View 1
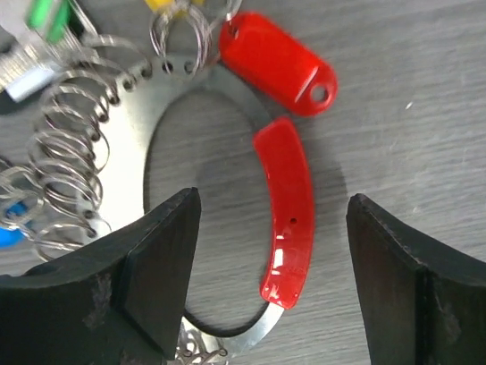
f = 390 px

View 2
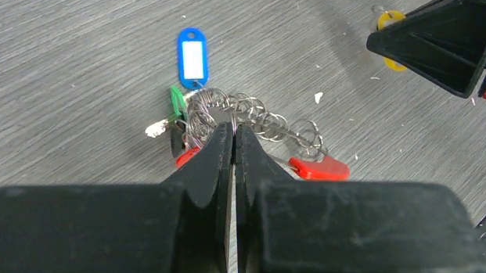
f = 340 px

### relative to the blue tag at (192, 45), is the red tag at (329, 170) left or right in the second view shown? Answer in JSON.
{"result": "right"}

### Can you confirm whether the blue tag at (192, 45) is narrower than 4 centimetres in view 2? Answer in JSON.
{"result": true}

